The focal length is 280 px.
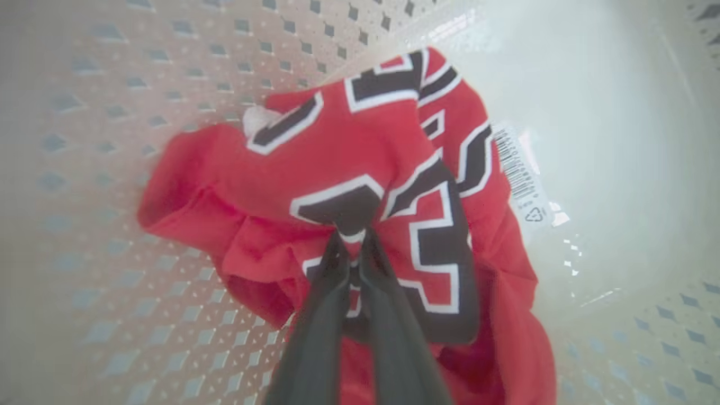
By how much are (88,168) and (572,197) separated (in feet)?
0.849

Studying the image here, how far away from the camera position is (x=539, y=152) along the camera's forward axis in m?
0.168

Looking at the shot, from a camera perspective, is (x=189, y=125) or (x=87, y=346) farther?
(x=189, y=125)

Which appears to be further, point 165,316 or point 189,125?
point 189,125

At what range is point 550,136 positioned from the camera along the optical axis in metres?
0.165

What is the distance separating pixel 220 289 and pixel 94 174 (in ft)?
0.286

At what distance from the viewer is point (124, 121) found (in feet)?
0.396

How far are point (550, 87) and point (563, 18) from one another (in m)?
0.035

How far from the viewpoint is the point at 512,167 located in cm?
17.0

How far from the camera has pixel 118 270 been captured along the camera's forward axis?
12.2cm

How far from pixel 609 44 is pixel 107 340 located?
0.887 ft

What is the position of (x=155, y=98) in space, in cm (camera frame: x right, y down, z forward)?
(-9.8, -5.4, 12.5)

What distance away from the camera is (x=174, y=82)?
0.127 m

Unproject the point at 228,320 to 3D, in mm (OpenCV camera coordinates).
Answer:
(-80, 64, 161)

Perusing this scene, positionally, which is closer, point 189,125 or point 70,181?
point 70,181

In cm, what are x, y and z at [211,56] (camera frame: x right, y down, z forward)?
(-7.2, -7.5, 12.8)

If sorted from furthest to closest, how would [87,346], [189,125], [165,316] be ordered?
[189,125], [165,316], [87,346]

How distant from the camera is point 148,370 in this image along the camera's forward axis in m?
0.115

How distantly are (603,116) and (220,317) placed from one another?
247 millimetres

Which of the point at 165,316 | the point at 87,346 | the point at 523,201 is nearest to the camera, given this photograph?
the point at 87,346

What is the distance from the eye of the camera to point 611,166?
15.6 centimetres

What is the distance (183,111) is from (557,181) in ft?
0.729

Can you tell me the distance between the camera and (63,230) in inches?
4.21
